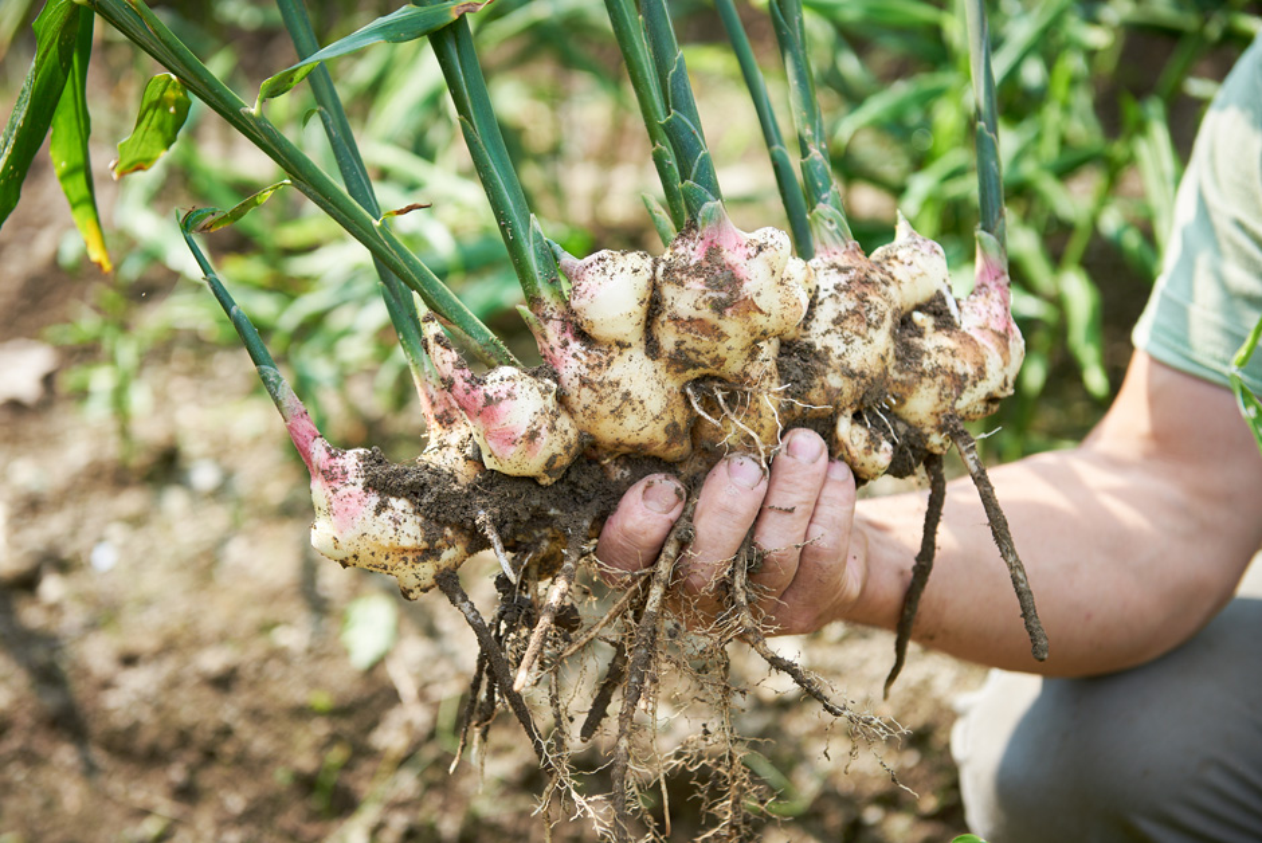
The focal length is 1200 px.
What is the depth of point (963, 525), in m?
0.497
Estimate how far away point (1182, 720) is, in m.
0.512
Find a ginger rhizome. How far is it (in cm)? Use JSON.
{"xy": [677, 385], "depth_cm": 40.9}
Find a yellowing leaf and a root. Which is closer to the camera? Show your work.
Yellowing leaf: at (153, 125), depth ≈ 36.2 cm
Root: at (920, 564), depth ≈ 44.3 cm
Compare the depths: 36.2 < 44.3
Answer: yellowing leaf
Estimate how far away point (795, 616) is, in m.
0.447
